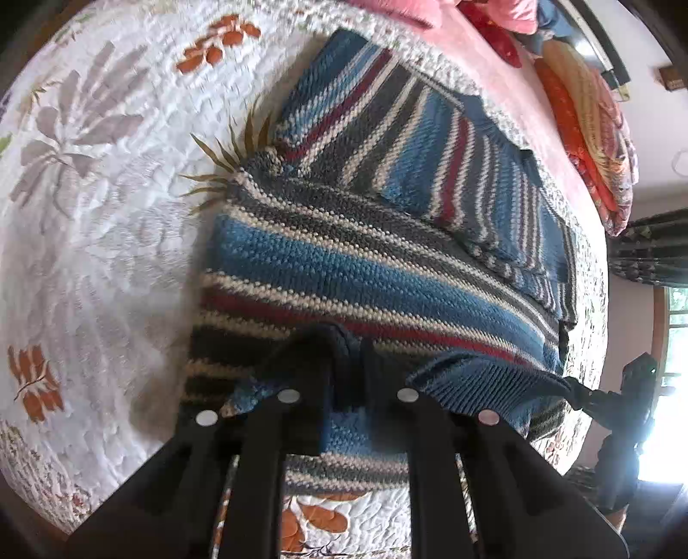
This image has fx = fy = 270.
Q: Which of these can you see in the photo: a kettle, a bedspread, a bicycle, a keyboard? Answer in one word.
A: Bedspread
Q: Report the depth value at the striped knitted sweater at x=365, y=258. No need to be exact. Reply in plain English.
A: The distance from the camera to the striped knitted sweater at x=365, y=258 comes out to 17 cm.
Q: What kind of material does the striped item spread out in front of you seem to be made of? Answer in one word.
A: Knit
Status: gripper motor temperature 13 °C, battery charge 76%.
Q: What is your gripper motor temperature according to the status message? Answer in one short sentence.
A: My gripper motor temperature is 13 °C.
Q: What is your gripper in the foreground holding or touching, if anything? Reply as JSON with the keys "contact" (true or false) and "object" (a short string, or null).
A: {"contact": true, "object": "striped knitted garment"}
